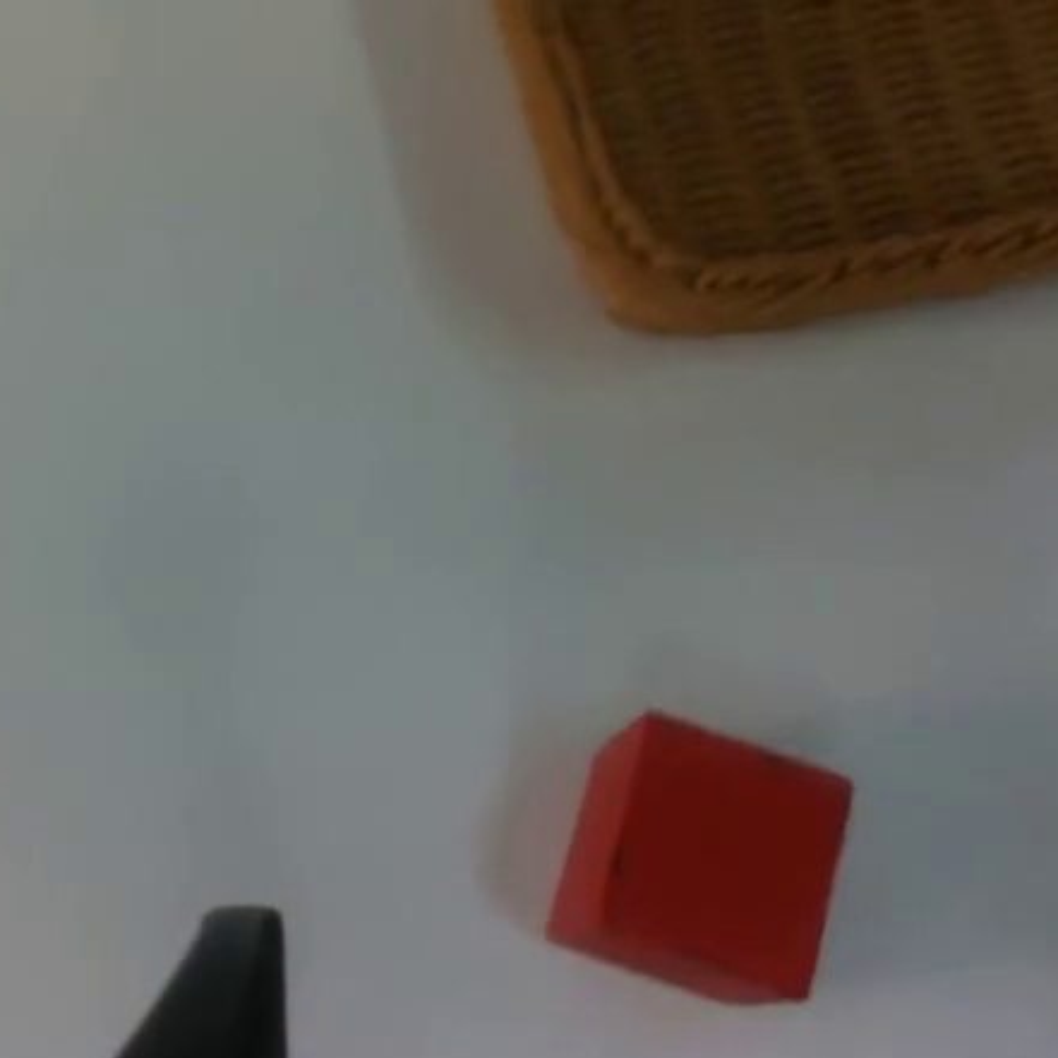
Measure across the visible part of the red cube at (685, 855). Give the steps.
Actual size: about 6.3 cm
Endpoints: (573, 824), (832, 897)
Size in pixels = sqrt((832 - 573)^2 + (897 - 824)^2) = 269 px
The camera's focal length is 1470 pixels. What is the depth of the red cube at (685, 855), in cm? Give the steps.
Depth = focal length * actual size / size in pixels = 1470 * 6.3 / 269 = 34.4 cm
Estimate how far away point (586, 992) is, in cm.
35.5
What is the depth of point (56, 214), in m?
0.410
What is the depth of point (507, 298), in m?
0.411
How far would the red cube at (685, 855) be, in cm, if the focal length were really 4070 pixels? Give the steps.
Depth = focal length * actual size / size in pixels = 4070 * 6.3 / 269 = 95.3 cm
